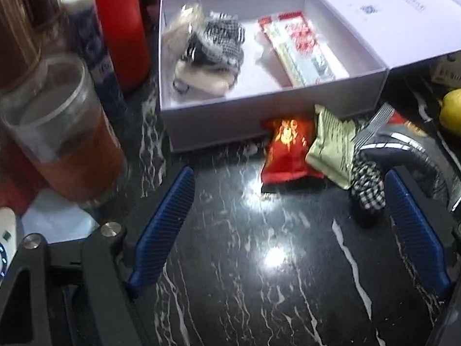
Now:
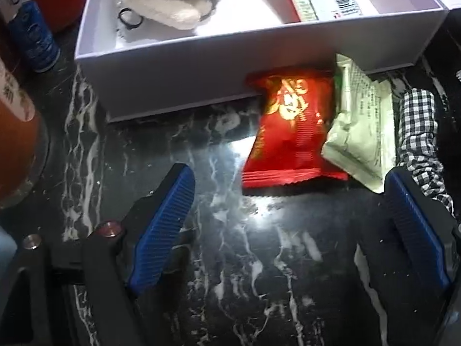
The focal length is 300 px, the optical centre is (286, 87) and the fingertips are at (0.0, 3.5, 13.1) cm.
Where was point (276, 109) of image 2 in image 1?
[279, 138]
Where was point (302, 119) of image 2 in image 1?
[294, 143]
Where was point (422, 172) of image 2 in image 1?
[368, 179]
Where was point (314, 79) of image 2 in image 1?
[301, 120]
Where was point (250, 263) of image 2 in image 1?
[266, 229]
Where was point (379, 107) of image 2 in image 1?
[344, 136]
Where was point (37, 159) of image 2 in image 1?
[121, 175]
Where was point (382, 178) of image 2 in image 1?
[349, 178]
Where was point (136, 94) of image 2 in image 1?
[193, 133]
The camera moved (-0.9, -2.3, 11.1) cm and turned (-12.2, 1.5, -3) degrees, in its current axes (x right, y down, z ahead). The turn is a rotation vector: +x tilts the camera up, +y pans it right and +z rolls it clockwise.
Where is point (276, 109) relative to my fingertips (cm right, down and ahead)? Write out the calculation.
In image 1: (279, 138)
Lens distortion: small
Corrected for the turn = (279, 138) rotated by (12.2, -1.5, 3) degrees = (270, 73)
Disparity in y = 73 - 109 = -36 px
Pixels from centre = 73 - 87 = -14 px
Depth = (focal length * move down - pixels from centre * move ahead) / disparity = (300 * (-2.3) - (-14) * 11.1) / (-36) = (-690 - (-155.4)) / (-36) = -534.6 / (-36) = 14.9 cm
Right of the camera = (x - centre x) * depth / focal length = (276 - 286) * 14.9 / 300 = -0.5 cm
Down from the camera = (y - centre y) * depth / focal length = (109 - 87) * 14.9 / 300 = 1.1 cm
From the fingertips = (right, down, depth) - fingertips = (-0.5, 1.1, 14.9) - (0.0, 3.5, 13.1) = (-0.5, -2.4, 1.8) cm
Between the fingers? no
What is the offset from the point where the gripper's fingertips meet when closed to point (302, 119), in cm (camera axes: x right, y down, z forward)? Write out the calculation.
In image 1: (294, 143)
Lens distortion: small
Corrected for the turn = (294, 143) rotated by (12.2, -1.5, 3) degrees = (285, 79)
Disparity in y = 79 - 119 = -40 px
Pixels from centre = 79 - 87 = -8 px
Depth = (focal length * move down - pixels from centre * move ahead) / disparity = (300 * (-2.3) - (-8) * 11.1) / (-40) = (-690 - (-88.8)) / (-40) = -601.2 / (-40) = 15.0 cm
Right of the camera = (x - centre x) * depth / focal length = (302 - 286) * 15.0 / 300 = 0.8 cm
Down from the camera = (y - centre y) * depth / focal length = (119 - 87) * 15.0 / 300 = 1.6 cm
From the fingertips = (right, down, depth) - fingertips = (0.8, 1.6, 15.0) - (0.0, 3.5, 13.1) = (0.8, -1.9, 1.9) cm
Between the fingers? no
